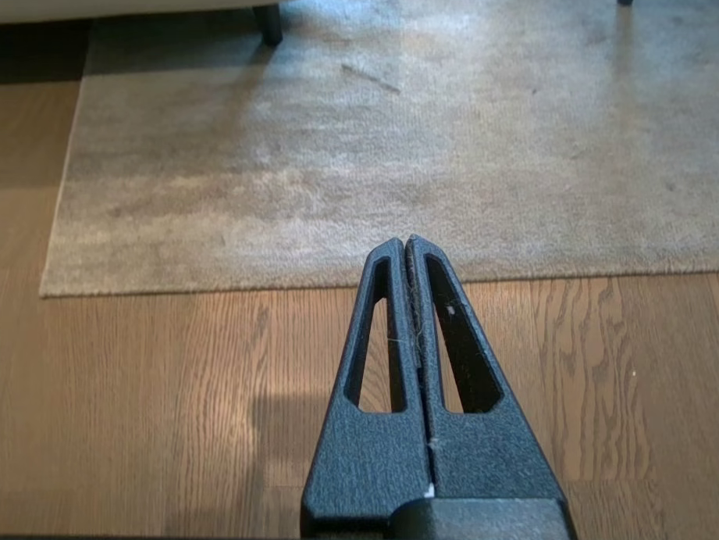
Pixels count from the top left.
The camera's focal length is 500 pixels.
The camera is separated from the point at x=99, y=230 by 788 mm.
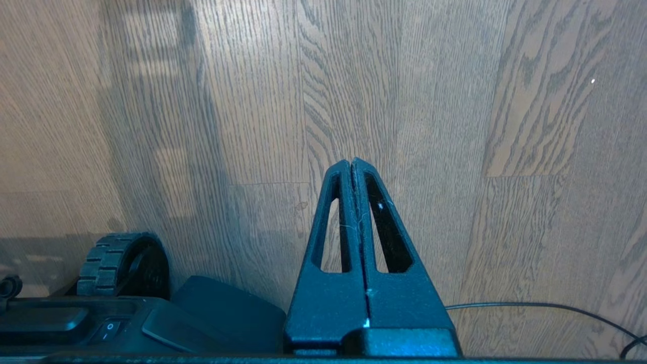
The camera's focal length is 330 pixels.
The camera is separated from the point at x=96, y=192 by 514 mm.
